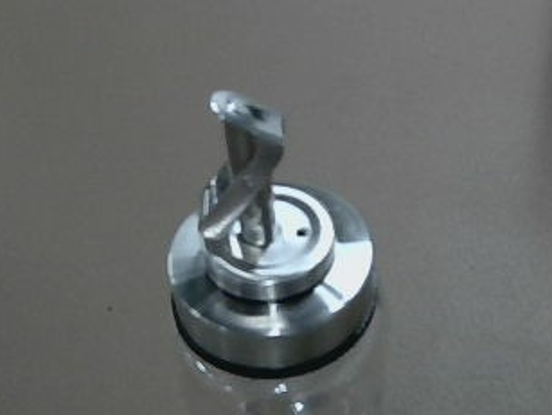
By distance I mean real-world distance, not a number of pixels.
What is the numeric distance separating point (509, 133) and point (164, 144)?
0.195 m

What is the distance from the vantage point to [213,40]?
1.784ft

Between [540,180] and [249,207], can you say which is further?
[540,180]

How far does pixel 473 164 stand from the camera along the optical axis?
1.477 feet

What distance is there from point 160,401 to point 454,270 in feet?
0.500

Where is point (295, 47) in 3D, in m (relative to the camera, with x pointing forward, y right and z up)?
(0.533, 0.013, 0.102)

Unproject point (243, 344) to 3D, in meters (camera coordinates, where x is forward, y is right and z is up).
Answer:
(0.190, -0.007, -0.031)

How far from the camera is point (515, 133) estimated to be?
1.524ft

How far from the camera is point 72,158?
476 millimetres

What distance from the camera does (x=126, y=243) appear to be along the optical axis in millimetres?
429

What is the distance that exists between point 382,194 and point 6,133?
0.226 metres

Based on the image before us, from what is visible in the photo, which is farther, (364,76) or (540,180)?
(364,76)

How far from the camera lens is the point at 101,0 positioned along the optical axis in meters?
0.584

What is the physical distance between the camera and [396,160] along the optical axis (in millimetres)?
457

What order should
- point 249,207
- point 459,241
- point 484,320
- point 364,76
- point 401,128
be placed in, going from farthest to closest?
point 364,76 > point 401,128 > point 459,241 > point 484,320 > point 249,207

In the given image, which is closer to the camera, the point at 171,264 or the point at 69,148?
the point at 171,264

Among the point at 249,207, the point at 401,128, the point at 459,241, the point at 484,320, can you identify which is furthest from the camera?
the point at 401,128

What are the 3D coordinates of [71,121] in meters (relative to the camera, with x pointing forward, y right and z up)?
(0.498, -0.122, 0.052)

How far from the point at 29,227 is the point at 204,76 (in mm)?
148

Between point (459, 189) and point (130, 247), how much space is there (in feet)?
0.572

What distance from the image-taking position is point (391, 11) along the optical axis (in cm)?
55.2

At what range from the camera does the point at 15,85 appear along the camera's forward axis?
52.5 centimetres

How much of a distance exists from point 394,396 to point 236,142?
0.714ft
